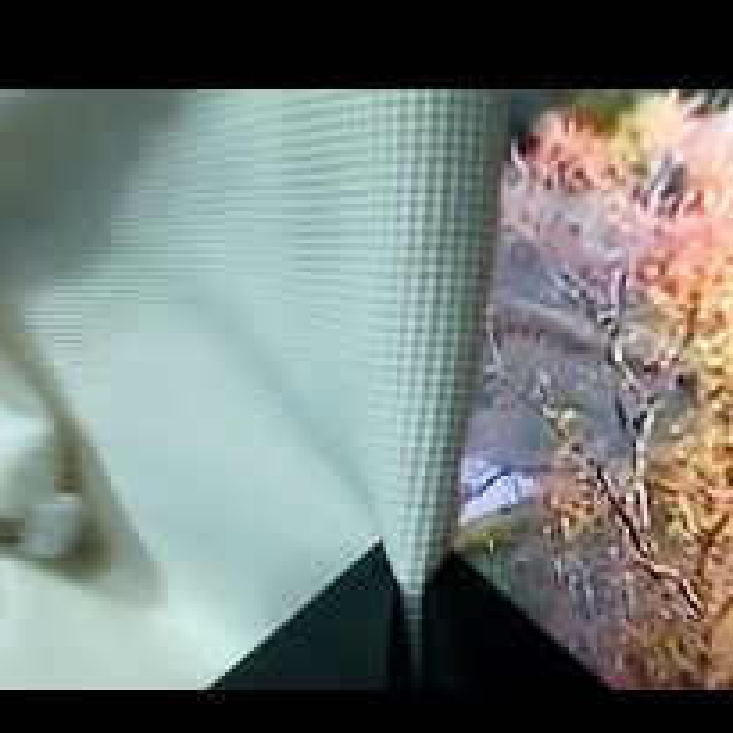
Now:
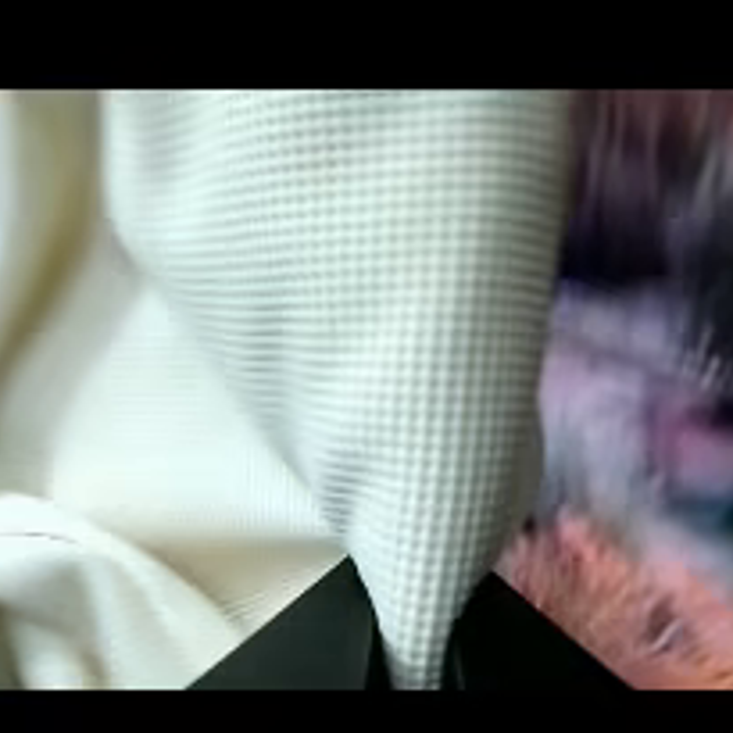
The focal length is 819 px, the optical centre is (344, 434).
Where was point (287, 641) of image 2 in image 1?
on the gripper
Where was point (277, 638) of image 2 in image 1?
on the gripper
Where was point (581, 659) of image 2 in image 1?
on the gripper
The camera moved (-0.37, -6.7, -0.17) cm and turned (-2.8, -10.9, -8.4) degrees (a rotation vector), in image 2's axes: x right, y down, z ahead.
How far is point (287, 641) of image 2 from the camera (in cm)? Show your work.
In image 1: it moves with the camera, so can't triangulate
Depth by eye ≈ 11.5 cm
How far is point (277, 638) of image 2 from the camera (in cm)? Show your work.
In image 1: it moves with the camera, so can't triangulate
Depth by eye ≈ 11.6 cm
